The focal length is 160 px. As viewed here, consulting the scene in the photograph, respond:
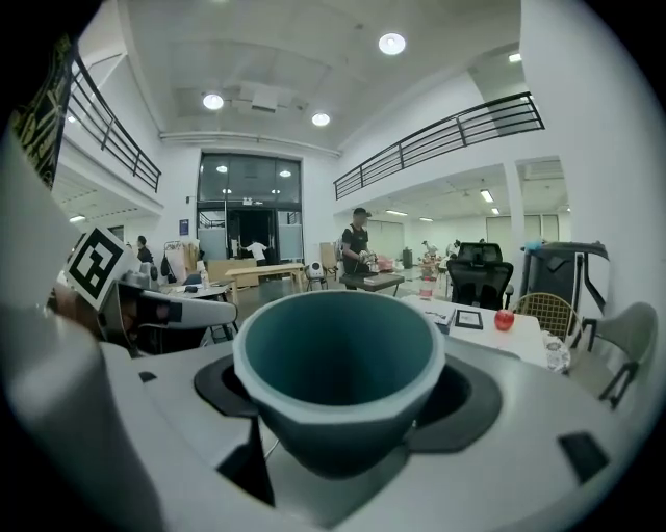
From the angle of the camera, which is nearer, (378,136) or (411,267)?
(378,136)

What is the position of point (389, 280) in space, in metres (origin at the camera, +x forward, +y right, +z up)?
(1.752, 0.593, -0.225)

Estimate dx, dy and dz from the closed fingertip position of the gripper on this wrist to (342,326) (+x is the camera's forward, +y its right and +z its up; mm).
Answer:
(-6, 10, 9)

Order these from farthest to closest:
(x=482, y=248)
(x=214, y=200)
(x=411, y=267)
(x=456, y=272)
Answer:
(x=411, y=267), (x=214, y=200), (x=456, y=272), (x=482, y=248)

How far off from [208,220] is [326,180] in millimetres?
4303

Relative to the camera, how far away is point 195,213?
11.667 feet

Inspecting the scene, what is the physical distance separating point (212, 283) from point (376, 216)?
6104mm

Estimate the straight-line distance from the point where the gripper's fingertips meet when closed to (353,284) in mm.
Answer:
1711

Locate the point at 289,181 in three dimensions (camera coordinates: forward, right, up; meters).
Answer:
(5.231, -1.750, 2.880)

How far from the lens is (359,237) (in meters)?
2.262

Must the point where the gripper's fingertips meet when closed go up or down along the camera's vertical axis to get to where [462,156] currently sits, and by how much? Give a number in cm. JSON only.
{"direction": "up", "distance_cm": 192.6}

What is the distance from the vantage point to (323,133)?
4.711 metres

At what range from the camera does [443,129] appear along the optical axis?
7.485 ft

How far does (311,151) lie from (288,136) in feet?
3.471

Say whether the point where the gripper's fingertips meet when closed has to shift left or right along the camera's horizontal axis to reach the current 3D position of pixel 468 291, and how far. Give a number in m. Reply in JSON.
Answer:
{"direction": "right", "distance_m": 1.119}

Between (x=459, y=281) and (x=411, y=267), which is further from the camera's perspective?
(x=411, y=267)

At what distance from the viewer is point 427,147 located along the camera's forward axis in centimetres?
271.2

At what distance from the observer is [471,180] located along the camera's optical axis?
255.9 cm

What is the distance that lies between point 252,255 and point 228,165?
310.7 centimetres

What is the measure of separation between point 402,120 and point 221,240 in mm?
6116

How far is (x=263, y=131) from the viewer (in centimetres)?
392.2

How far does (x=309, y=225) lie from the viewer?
5.445 m

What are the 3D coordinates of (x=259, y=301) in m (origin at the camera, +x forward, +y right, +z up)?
(3.067, -1.656, -0.875)

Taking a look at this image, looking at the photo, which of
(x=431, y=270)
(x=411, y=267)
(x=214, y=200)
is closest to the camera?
(x=214, y=200)

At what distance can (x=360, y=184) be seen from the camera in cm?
463.8

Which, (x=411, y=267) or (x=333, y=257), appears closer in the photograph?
(x=333, y=257)

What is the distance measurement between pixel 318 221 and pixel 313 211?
1.375ft
